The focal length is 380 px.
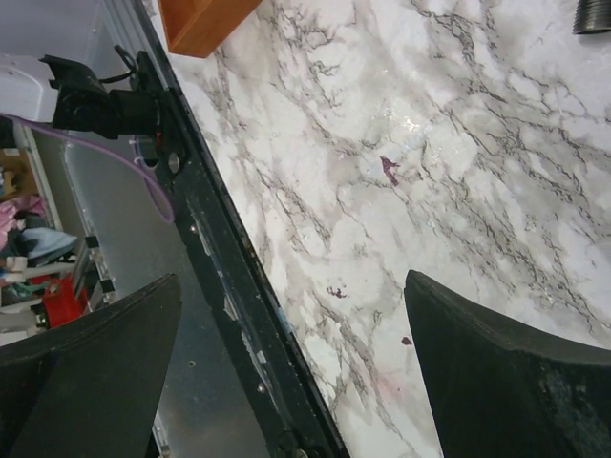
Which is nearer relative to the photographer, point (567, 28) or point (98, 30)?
point (567, 28)

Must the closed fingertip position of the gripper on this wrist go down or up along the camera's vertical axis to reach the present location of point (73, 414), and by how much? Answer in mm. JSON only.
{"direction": "down", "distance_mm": 19}

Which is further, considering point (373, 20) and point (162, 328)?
point (373, 20)

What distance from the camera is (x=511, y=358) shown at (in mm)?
70

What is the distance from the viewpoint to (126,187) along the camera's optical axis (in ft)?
2.329

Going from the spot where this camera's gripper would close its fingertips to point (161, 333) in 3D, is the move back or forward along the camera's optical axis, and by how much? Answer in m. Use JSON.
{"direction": "back", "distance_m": 0.025}

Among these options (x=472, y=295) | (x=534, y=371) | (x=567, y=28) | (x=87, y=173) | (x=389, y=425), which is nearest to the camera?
(x=534, y=371)

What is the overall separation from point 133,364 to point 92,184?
88.2 centimetres

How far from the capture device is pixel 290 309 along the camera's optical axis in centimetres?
42.5

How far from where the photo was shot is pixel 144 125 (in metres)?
0.542

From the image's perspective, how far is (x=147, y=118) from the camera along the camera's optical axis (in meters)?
0.539

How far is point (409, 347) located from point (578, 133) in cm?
20.2

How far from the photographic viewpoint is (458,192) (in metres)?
0.270

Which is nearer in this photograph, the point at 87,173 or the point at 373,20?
the point at 373,20

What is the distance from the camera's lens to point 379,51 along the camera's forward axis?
0.969 feet

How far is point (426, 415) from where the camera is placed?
0.319m

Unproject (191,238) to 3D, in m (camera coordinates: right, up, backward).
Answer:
(-0.173, -0.011, -0.556)

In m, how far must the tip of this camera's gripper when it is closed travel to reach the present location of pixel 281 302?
0.295

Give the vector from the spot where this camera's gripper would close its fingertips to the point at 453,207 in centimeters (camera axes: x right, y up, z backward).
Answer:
(11.3, 3.7, -12.5)

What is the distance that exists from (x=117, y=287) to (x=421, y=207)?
76.4 cm

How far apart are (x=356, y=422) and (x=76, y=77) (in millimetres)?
516

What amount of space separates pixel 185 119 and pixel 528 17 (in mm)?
423

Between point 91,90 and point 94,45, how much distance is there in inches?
13.43

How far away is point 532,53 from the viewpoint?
8.82 inches

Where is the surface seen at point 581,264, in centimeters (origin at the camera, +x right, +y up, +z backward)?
(16.5, -2.0, -22.4)

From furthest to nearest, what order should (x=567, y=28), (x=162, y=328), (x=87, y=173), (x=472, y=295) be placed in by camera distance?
(x=87, y=173), (x=472, y=295), (x=567, y=28), (x=162, y=328)

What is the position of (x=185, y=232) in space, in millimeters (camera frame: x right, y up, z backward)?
(-185, -2, -568)
